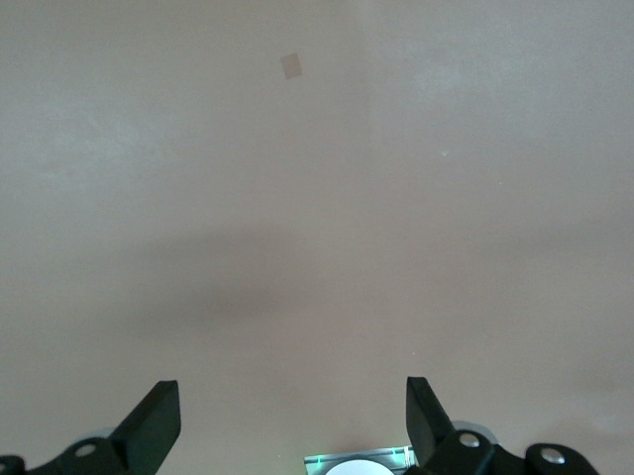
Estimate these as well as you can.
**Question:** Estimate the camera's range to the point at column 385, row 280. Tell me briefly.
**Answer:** Maybe 23.5in.

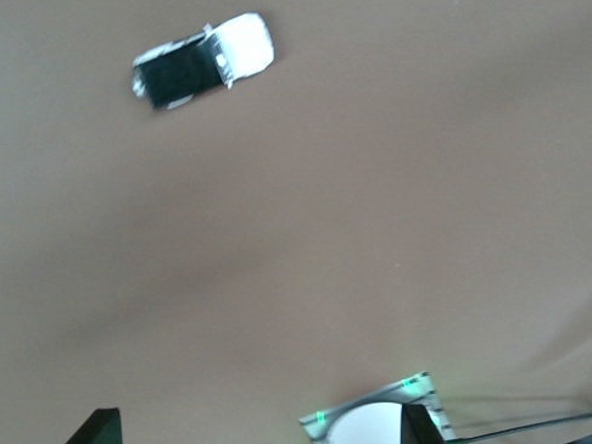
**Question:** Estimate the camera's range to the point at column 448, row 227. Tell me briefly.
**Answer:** Maybe 22.5in.

